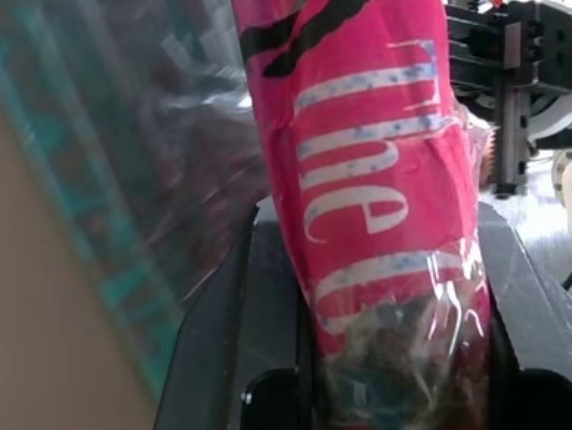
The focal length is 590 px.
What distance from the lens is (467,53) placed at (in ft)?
0.669

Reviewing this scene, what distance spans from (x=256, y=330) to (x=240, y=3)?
0.035 meters

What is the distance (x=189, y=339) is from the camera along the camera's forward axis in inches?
2.45

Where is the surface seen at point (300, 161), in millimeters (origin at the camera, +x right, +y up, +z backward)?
(2, 6, -60)

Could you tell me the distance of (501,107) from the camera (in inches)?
8.32

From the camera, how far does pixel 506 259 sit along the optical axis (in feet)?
0.225

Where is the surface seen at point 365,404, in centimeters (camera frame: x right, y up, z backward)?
(0.8, -1.9, -6.1)

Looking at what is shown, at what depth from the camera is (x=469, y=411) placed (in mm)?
61

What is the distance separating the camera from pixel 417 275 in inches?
2.29

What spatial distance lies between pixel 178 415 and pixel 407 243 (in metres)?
0.028

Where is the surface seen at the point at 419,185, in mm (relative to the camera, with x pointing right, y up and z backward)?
(13, 3, -58)

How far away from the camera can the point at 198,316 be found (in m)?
0.065

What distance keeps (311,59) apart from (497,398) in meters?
0.040

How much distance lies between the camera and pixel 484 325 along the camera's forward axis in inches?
2.40

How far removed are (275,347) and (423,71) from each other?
3.1 centimetres

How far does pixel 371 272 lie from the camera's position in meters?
0.059

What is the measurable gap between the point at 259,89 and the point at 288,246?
17mm

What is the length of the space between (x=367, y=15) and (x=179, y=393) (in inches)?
1.63
